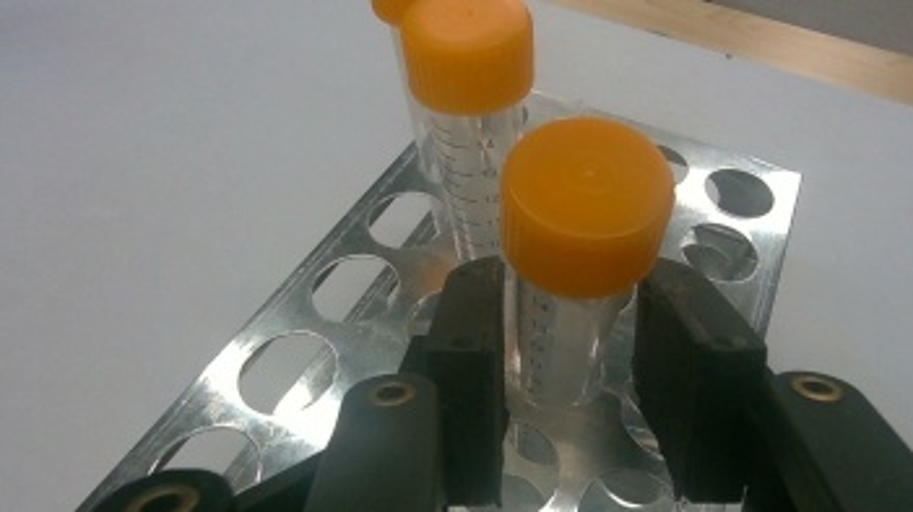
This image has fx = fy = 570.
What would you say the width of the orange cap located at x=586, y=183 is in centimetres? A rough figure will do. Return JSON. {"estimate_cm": 2}
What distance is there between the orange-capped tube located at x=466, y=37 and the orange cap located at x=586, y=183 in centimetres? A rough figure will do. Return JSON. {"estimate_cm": 4}
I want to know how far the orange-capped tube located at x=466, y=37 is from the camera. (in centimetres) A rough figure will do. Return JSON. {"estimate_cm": 8}
